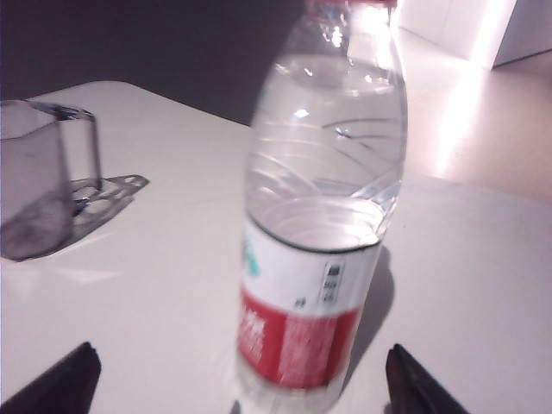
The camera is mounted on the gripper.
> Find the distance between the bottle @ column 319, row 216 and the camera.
Close to 14.4 centimeters.
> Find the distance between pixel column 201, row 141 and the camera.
Close to 51.8 centimeters.
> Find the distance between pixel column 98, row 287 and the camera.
Close to 29.1 centimeters.
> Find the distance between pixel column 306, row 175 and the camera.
Close to 14.3 centimeters.
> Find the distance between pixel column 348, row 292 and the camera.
Close to 16.6 centimeters.
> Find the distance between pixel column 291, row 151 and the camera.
Close to 14.4 centimeters.
